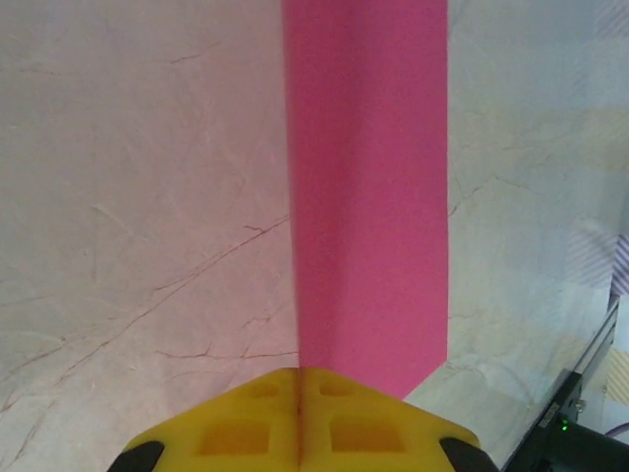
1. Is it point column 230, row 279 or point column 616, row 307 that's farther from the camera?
point column 616, row 307
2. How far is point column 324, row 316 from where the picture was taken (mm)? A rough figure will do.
around 164 mm
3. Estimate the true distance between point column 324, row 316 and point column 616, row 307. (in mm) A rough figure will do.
around 660 mm
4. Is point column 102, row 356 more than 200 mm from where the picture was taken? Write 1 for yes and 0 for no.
0
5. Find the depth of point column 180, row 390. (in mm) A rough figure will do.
around 123 mm
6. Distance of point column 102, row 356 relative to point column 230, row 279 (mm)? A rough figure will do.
around 40 mm
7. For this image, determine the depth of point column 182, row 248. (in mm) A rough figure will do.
around 115 mm
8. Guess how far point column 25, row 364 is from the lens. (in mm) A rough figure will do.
around 92 mm
